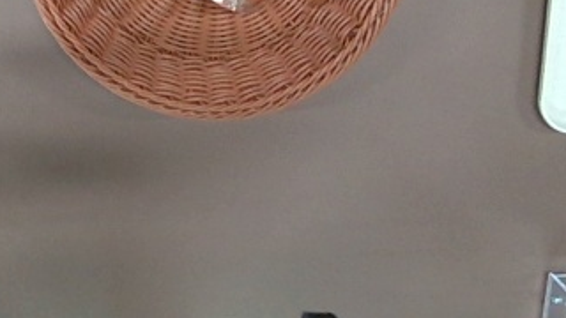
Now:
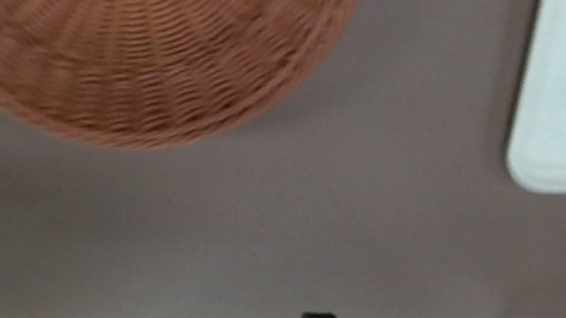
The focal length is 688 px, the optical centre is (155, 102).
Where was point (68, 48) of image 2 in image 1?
[168, 43]
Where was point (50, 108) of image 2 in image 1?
[160, 90]
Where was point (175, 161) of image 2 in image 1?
[259, 136]
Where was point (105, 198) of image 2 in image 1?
[199, 175]
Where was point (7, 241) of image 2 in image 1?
[115, 221]
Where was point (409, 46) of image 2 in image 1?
[448, 20]
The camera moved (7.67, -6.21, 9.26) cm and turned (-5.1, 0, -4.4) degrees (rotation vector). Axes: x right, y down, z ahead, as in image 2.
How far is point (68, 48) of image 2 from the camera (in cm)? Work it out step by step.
Match in image 1: (168, 43)
Lens distortion: small
Corrected for the turn = (168, 43) rotated by (5.1, 0, 4.4) degrees = (175, -18)
Shift in x = 175 - 68 = 107 px
Pixels from centre = 175 - 155 = 20 px
Depth = (focal length * move right - pixels from centre * move ahead) / shift = (688 * 7.67 - 20 * 9.26) / 107 = (5276.96 - 185.2) / 107 = 5091.76 / 107 = 47.6 cm
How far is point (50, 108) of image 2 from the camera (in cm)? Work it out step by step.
Match in image 1: (160, 90)
Lens distortion: small
Corrected for the turn = (160, 90) rotated by (5.1, 0, 4.4) degrees = (163, 29)
Shift in x = 163 - 50 = 113 px
Pixels from centre = 163 - 155 = 8 px
Depth = (focal length * move right - pixels from centre * move ahead) / shift = (688 * 7.67 - 8 * 9.26) / 113 = (5276.96 - 74.08) / 113 = 5202.88 / 113 = 46.0 cm
